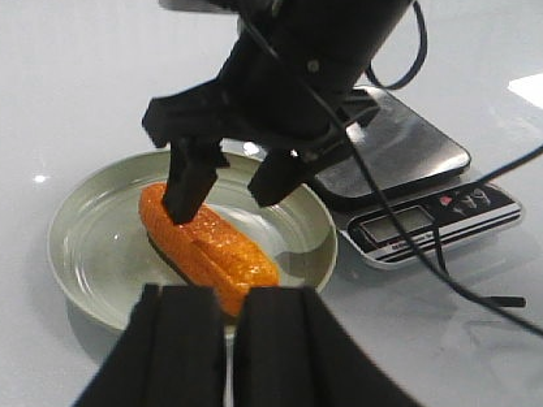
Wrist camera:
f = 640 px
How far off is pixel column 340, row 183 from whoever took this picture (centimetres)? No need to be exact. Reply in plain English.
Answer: 48 centimeters.
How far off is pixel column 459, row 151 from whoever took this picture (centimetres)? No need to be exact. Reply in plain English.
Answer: 53 centimeters.
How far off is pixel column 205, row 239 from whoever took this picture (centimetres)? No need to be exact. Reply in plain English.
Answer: 41 centimeters.
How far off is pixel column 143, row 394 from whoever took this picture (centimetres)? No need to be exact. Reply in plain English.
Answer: 8 centimeters.
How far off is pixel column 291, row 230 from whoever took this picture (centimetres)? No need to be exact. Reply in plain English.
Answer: 47 centimeters.
